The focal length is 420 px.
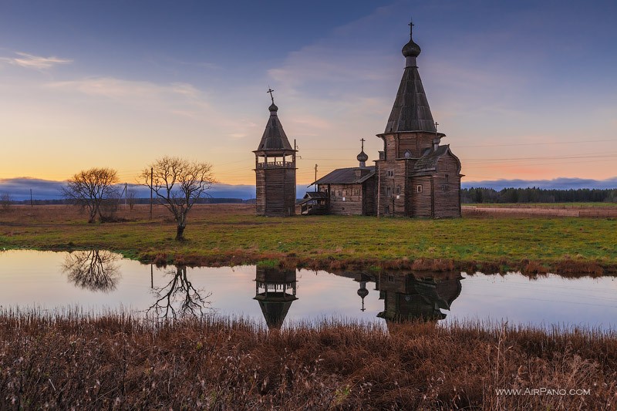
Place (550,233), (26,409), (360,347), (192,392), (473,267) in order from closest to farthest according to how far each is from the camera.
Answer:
(26,409) → (192,392) → (360,347) → (473,267) → (550,233)

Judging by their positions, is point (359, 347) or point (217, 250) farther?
point (217, 250)

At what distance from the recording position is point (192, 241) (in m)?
28.1

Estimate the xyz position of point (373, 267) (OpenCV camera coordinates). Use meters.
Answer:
(2.97, 2.82, 19.36)

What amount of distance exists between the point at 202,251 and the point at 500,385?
19.8 metres

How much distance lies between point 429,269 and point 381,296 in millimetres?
4955

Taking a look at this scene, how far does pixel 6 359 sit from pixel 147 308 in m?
8.85

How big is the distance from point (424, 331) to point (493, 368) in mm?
2764

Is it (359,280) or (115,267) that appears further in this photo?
(115,267)

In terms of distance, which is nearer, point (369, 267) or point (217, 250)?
point (369, 267)

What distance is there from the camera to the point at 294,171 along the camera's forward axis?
186ft

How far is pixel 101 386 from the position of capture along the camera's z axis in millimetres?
4926

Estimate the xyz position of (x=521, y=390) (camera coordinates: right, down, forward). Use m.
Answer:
(2.69, 2.34, 5.36)

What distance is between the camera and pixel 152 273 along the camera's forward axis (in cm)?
1938

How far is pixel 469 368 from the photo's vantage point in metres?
7.31

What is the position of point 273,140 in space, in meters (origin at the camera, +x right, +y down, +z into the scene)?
(-4.69, -8.66, 56.69)

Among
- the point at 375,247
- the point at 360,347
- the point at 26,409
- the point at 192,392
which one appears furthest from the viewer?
the point at 375,247

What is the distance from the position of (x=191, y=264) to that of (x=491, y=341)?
16.0 m

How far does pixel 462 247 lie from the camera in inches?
912

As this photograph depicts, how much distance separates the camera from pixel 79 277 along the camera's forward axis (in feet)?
62.0

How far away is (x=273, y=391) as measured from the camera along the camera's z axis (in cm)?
703

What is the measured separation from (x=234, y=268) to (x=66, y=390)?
52.2 ft

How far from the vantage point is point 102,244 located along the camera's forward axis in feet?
94.7
